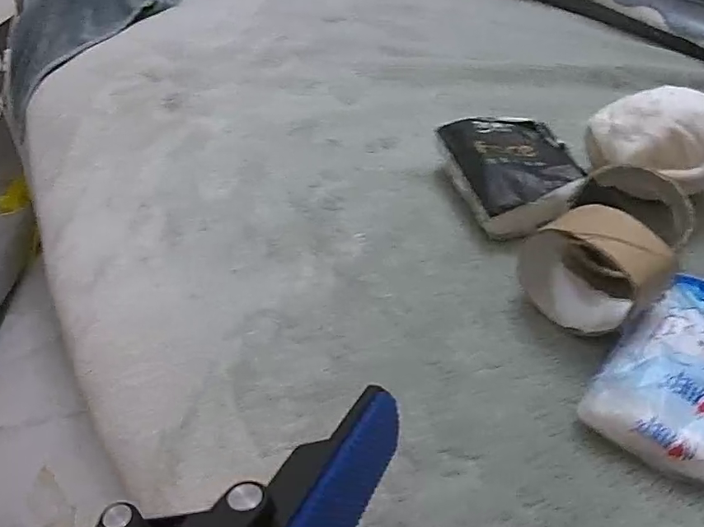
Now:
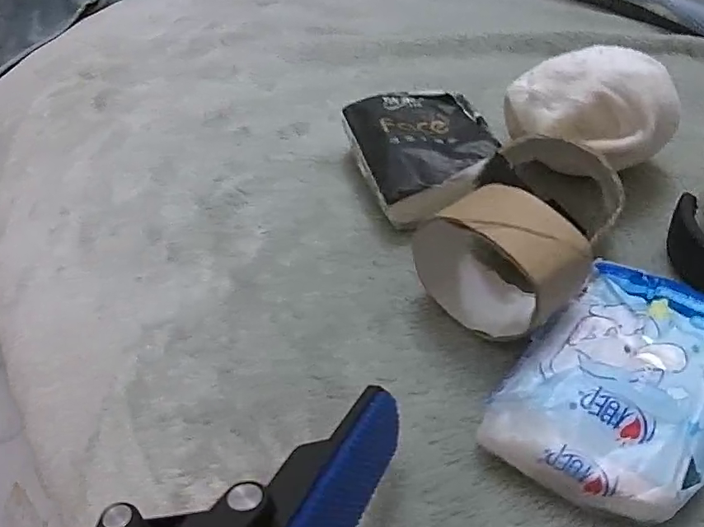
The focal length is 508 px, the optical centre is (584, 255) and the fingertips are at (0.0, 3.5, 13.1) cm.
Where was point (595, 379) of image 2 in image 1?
[677, 365]
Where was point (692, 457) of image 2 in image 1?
out of view
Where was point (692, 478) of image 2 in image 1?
out of view
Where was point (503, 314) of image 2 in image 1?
[591, 314]
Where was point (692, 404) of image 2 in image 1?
out of view
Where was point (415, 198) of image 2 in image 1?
[513, 212]
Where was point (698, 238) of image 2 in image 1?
out of view
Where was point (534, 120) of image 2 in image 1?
[615, 150]
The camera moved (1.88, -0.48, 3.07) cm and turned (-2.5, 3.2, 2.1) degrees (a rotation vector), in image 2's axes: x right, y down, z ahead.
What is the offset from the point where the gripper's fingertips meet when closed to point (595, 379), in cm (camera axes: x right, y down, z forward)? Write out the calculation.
In image 1: (677, 365)
Lens distortion: small
With the camera's turn undone = (677, 365) rotated by (2.5, -3.2, -2.1) degrees = (651, 338)
Shift in x = 651 - 595 = 56 px
Pixels from centre = 651 - 584 = 67 px
Depth = (focal length × move right - pixels from centre × move ahead) / shift = (508 × 1.88 - 67 × 3.07) / 56 = (955.04 - 205.69) / 56 = 749.35 / 56 = 13.4 cm
Right of the camera = (x - centre x) × depth / focal length = (595 - 584) × 13.4 / 508 = 0.3 cm
Down from the camera = (y - centre y) × depth / focal length = (379 - 255) × 13.4 / 508 = 3.3 cm
Offset = (right, down, depth) - fingertips = (0.3, 3.3, 13.4) - (0.0, 3.5, 13.1) = (0.3, -0.2, 0.3) cm
Is that point where the fingertips would close? yes
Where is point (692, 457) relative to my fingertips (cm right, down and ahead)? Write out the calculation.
In image 1: out of view, so can't triangulate
Estimated depth ≈ 11.7 cm
Right of the camera ≈ 2.7 cm
Down from the camera ≈ 5.0 cm
Offset = (right, down, depth) - fingertips = (2.7, 5.0, 11.7) - (0.0, 3.5, 13.1) = (2.7, 1.5, -1.4) cm
Is that point where the fingertips would close? maybe
